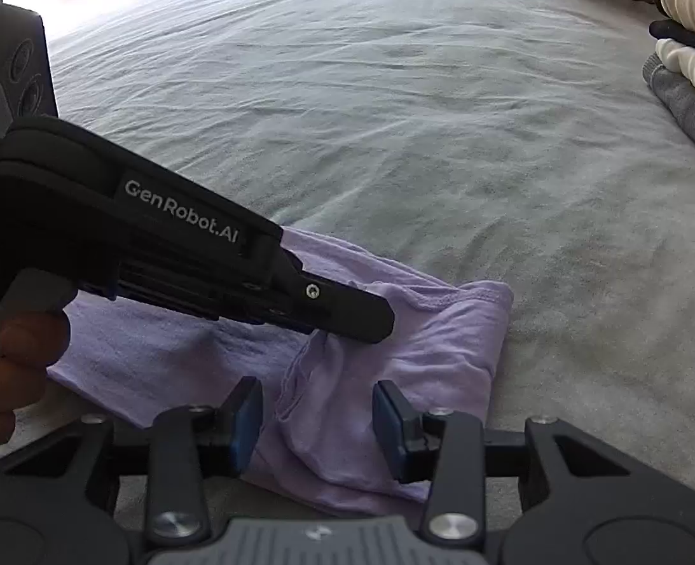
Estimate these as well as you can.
Say the depth of the spot at (412,155). Give it in cm. A rough figure will do. Write numbers in words.
Answer: thirty centimetres
Give me the direct distance from the spot at (226,63) to the spot at (412,155). Give it in cm. A rough figure will do. Write numbers in words.
Answer: thirty centimetres
From where the camera sits, does the spot at (226,63) lie nearer than the spot at (250,184)?
Answer: no
Determine whether the spot at (295,251) or the spot at (46,424) is closer to the camera.
Answer: the spot at (46,424)
